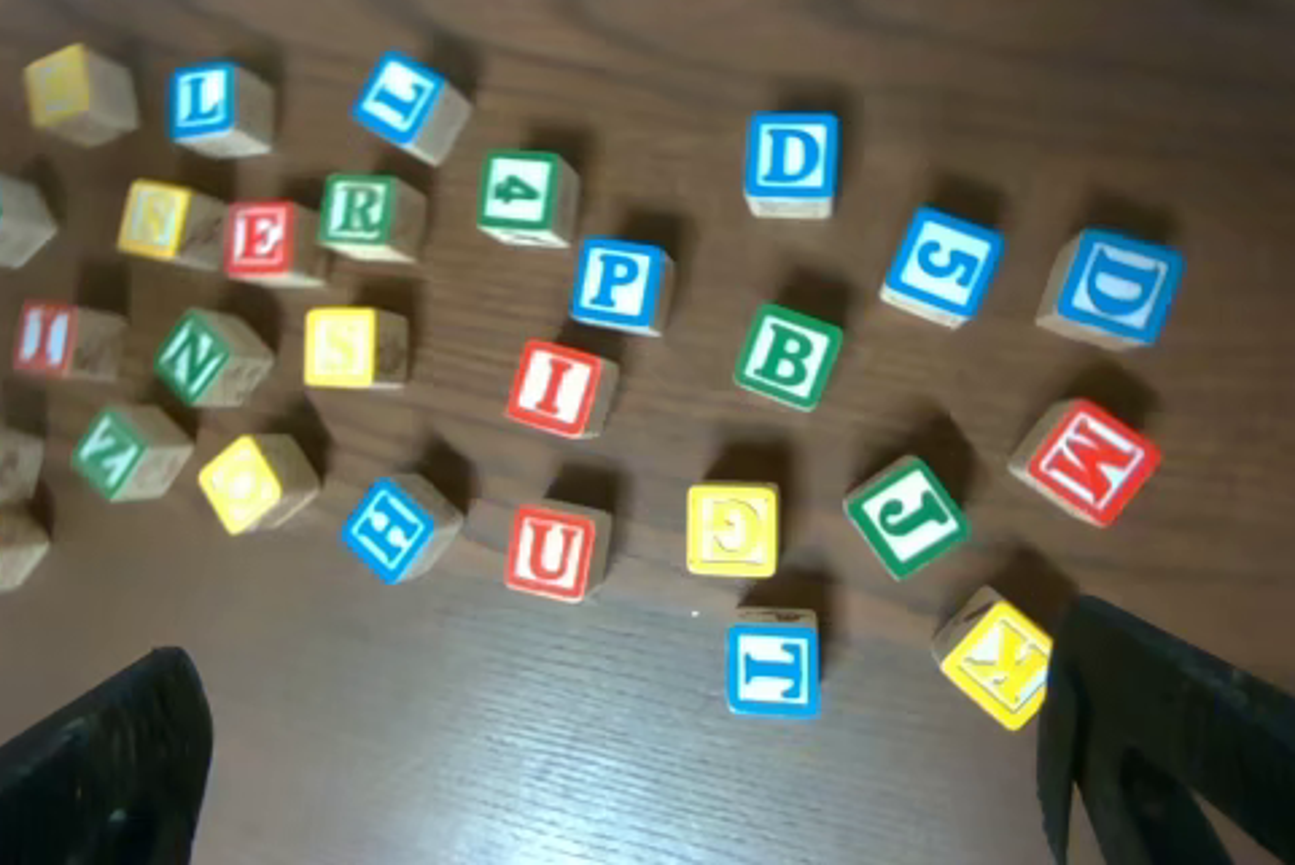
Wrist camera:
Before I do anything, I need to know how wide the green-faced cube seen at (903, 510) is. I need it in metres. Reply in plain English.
I'd put it at 0.030 metres.
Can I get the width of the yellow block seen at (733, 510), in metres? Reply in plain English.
roughly 0.030 metres
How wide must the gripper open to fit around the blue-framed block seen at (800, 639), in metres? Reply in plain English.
Close to 0.030 metres.
